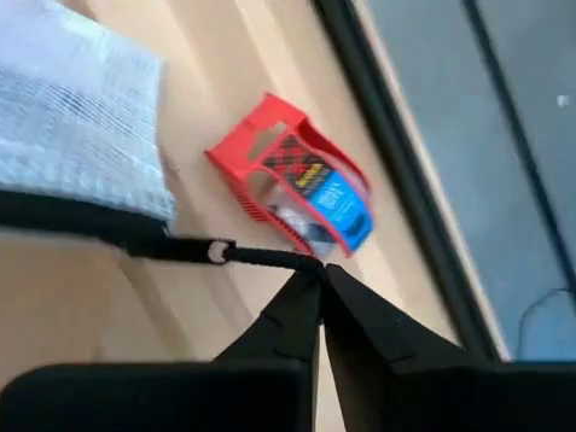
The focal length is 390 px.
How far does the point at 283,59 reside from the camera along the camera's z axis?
10.80 inches

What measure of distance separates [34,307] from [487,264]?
144.0 centimetres

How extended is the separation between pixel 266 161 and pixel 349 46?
0.399 ft

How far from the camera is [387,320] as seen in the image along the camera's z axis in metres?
0.071

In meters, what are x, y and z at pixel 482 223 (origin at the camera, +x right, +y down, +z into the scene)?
(0.681, 0.028, 1.370)

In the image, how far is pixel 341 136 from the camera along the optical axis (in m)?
0.291

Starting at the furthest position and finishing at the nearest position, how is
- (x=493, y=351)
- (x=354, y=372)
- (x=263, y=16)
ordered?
(x=493, y=351) > (x=263, y=16) > (x=354, y=372)

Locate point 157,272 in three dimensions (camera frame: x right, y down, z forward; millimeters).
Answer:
(-83, 36, 247)

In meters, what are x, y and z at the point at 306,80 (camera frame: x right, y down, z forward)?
(0.013, -0.098, 0.280)

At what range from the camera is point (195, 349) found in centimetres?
25.5

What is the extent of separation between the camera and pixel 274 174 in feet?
0.708

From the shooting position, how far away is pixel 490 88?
1374 millimetres

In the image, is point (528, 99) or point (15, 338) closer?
point (15, 338)

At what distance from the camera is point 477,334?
324 mm

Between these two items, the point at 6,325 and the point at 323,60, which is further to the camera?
the point at 323,60

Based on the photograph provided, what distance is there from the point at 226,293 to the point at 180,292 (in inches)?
1.18

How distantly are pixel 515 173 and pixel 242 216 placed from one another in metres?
1.447

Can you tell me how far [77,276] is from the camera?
0.231 metres

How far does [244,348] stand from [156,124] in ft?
0.698

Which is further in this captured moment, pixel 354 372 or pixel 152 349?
pixel 152 349

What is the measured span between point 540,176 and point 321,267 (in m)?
1.663

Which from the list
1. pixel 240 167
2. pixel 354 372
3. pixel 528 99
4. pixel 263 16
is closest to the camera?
pixel 354 372

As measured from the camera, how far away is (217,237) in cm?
26.0
